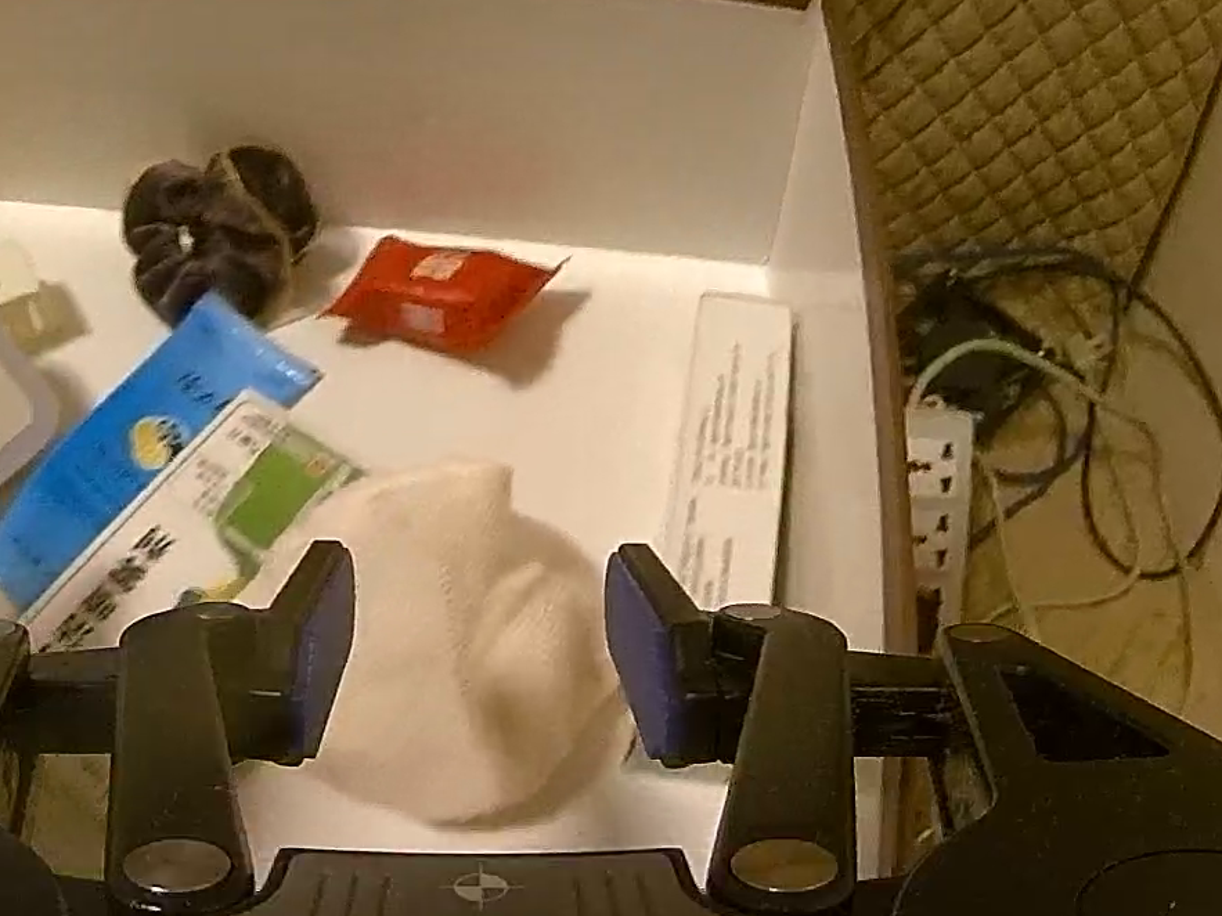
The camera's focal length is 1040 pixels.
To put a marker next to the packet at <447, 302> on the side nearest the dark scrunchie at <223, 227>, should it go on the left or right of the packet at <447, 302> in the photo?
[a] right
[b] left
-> [b]
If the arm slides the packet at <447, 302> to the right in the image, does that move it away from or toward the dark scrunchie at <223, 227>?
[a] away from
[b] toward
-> [a]
